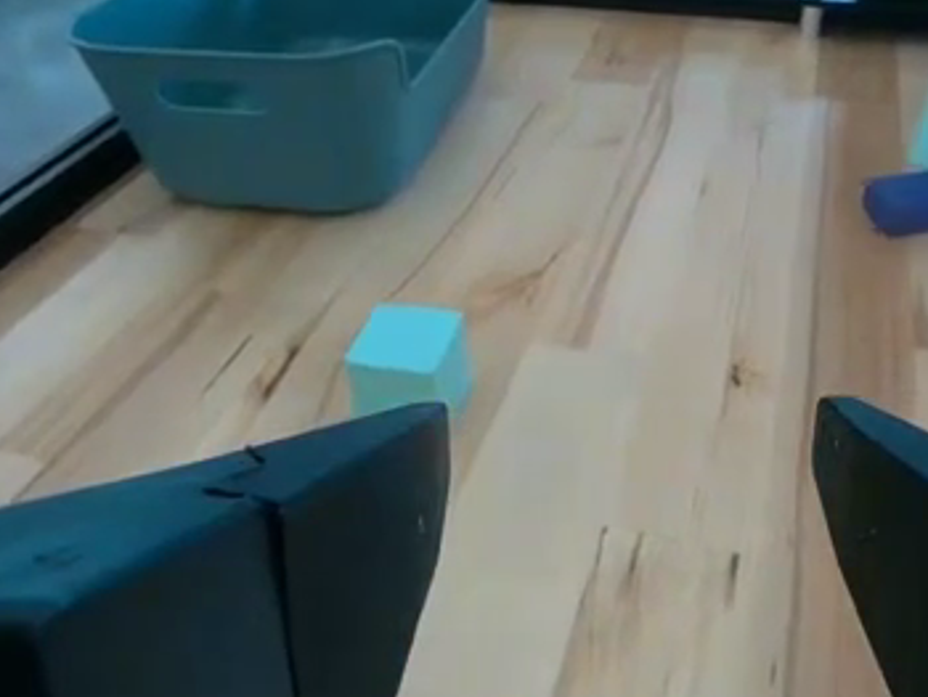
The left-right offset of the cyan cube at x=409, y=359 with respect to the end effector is 52 mm left.
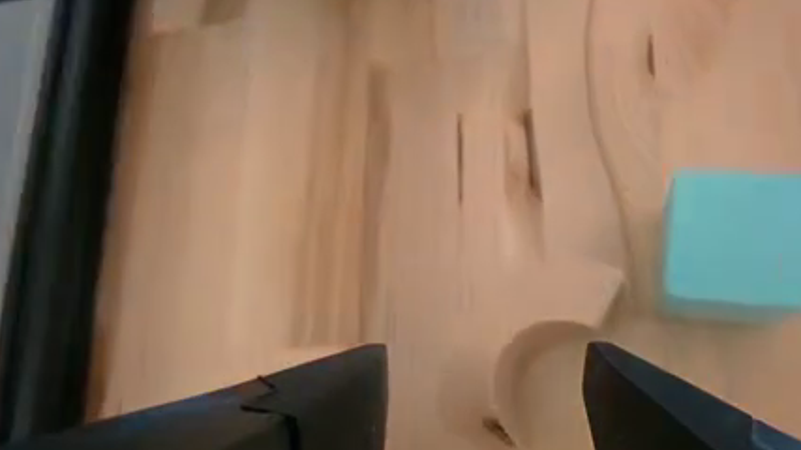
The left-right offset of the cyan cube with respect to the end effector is 55 mm right.
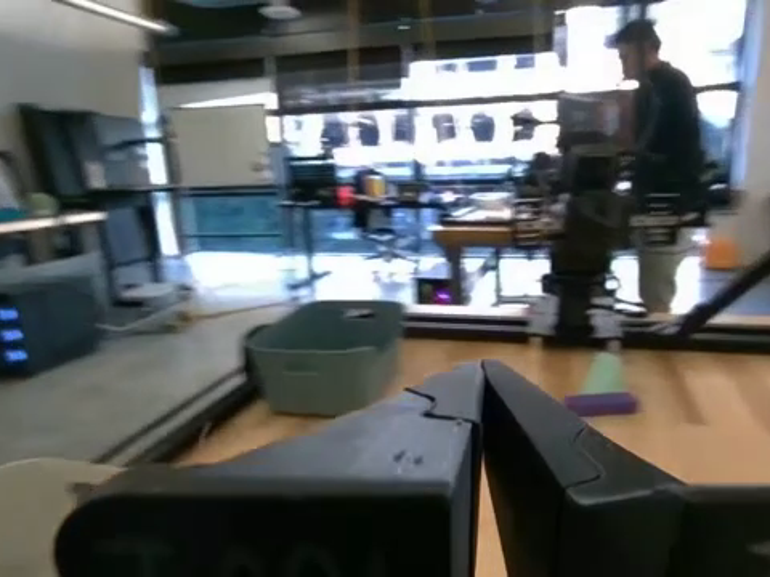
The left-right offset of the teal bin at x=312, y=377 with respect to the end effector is 131 mm left.
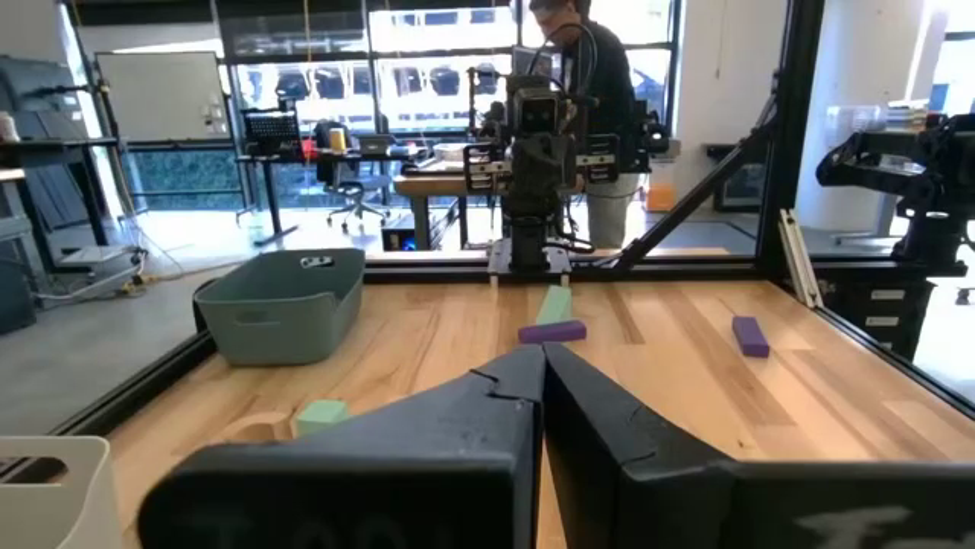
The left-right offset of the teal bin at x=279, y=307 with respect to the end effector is 223 mm left.
